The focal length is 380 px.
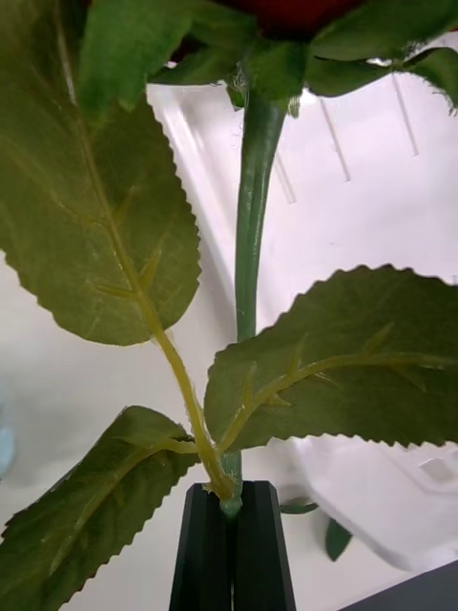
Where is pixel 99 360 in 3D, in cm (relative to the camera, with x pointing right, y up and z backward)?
(-10.3, -4.4, -30.9)

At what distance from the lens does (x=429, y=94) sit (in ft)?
0.956

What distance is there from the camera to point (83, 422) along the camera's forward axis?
31.5 centimetres

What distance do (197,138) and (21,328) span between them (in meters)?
0.206

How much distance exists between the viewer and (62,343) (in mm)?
305

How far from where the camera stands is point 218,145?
0.941 ft

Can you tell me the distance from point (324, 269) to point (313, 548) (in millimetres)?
258

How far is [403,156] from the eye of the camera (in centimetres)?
29.6

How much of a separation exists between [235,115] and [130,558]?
1.272ft

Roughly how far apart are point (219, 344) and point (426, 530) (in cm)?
18.9

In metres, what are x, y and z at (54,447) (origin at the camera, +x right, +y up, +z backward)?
(-0.144, -0.119, -0.316)

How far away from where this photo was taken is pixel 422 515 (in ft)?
0.796

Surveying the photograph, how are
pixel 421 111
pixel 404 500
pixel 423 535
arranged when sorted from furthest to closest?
1. pixel 421 111
2. pixel 404 500
3. pixel 423 535

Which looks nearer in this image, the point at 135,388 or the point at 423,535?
the point at 423,535

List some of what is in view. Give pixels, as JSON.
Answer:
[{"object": "red flower", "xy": [252, 211]}]

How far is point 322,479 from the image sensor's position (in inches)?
11.50

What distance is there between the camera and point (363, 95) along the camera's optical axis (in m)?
0.288

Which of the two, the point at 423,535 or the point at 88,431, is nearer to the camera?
the point at 423,535
